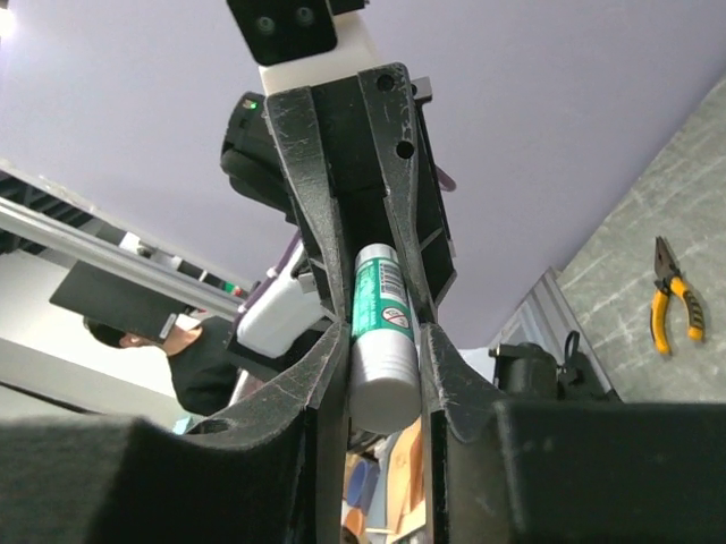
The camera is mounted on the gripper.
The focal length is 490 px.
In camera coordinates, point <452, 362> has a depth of 104 millimetres.
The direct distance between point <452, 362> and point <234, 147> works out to 247 millimetres.
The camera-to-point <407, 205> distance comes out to 190 millimetres.
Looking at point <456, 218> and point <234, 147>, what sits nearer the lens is point <234, 147>.
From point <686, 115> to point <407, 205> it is 663 millimetres.
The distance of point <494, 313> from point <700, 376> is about 402 millimetres.
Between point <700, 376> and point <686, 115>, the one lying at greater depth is point <686, 115>.
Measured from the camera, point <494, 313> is 841 millimetres away.
